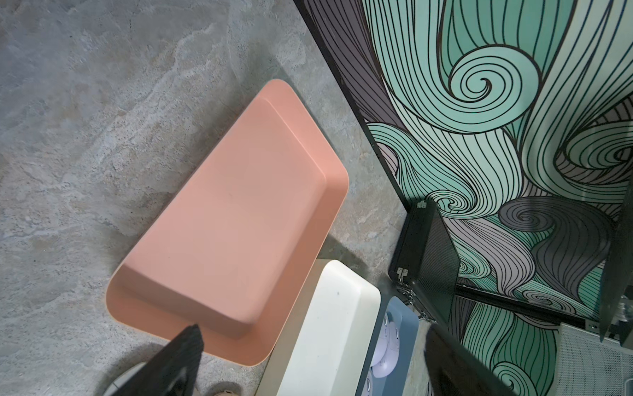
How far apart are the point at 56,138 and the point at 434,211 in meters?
0.633

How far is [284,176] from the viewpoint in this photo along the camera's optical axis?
1.090 feet

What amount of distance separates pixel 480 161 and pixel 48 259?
0.607m

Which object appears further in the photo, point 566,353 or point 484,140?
point 566,353

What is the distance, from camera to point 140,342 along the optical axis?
0.740ft

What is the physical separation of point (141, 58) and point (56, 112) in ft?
0.261

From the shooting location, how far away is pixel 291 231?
0.344 m

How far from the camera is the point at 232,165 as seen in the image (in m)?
0.281

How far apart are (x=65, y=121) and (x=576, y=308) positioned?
1.126 m

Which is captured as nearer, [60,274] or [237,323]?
[60,274]

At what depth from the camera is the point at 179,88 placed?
0.241 m

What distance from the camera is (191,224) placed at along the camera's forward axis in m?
0.251

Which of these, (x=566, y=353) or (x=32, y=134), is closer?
(x=32, y=134)

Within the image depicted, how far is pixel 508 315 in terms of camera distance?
31.44 inches

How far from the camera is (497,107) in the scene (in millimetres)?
375

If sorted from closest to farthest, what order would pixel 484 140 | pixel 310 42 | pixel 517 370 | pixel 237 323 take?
pixel 237 323 → pixel 310 42 → pixel 484 140 → pixel 517 370

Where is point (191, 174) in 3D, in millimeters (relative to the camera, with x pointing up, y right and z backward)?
(23, -132, -249)

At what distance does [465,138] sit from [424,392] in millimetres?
743

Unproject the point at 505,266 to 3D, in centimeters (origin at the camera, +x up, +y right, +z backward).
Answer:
(-18.4, 54.6, -69.2)

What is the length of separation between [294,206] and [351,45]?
0.265 metres

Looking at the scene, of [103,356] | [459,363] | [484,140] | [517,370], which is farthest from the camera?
[517,370]

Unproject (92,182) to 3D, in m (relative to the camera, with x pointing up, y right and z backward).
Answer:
(0.012, -0.190, -0.197)

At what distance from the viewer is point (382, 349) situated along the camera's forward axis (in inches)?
18.56
